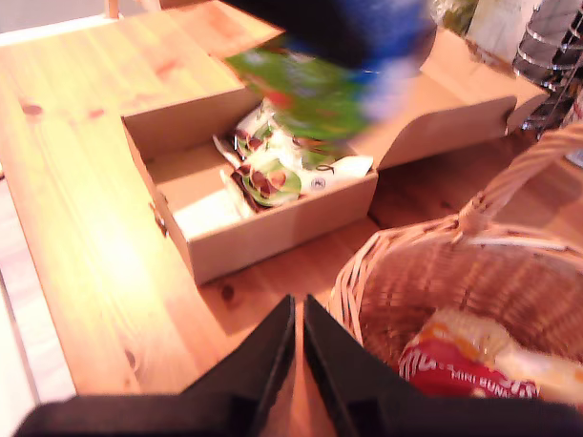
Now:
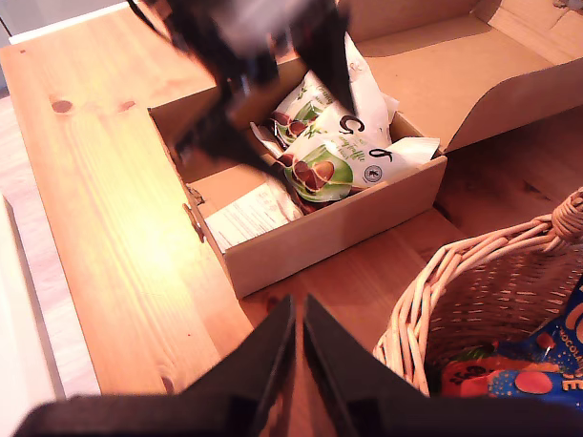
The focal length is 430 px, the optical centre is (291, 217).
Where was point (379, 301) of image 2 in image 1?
[319, 290]
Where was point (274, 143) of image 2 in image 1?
[234, 155]
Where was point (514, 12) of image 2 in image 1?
[440, 63]
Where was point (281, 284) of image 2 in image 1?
[236, 275]
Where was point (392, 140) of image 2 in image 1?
[335, 159]
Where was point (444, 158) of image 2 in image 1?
[376, 175]
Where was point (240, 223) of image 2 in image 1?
[201, 220]
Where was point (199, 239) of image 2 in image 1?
[162, 235]
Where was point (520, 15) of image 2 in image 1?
[444, 65]
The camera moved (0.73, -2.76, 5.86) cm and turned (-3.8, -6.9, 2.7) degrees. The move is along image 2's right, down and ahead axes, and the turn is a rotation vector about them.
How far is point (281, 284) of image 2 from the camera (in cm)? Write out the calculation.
Same point in image 1: (236, 275)
Lens distortion: small
With the camera's turn undone = (236, 275) rotated by (3.8, 6.9, -2.7) degrees = (290, 247)
Disparity in y = 247 - 284 = -37 px
Pixels from centre = 247 - 217 = 30 px
Depth = (focal length * move down - pixels from centre * move ahead) / disparity = (430 * (-2.76) - 30 * 5.86) / (-37) = (-1186.8 - 175.8) / (-37) = -1362.6 / (-37) = 36.8 cm
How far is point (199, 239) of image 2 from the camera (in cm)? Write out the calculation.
Same point in image 1: (162, 235)
Lens distortion: small
With the camera's turn undone = (162, 235) rotated by (3.8, 6.9, -2.7) degrees = (217, 211)
Disparity in y = 211 - 239 = -28 px
Pixels from centre = 211 - 217 = -6 px
Depth = (focal length * move down - pixels from centre * move ahead) / disparity = (430 * (-2.76) - (-6) * 5.86) / (-28) = (-1186.8 - (-35.16)) / (-28) = -1151.64 / (-28) = 41.1 cm
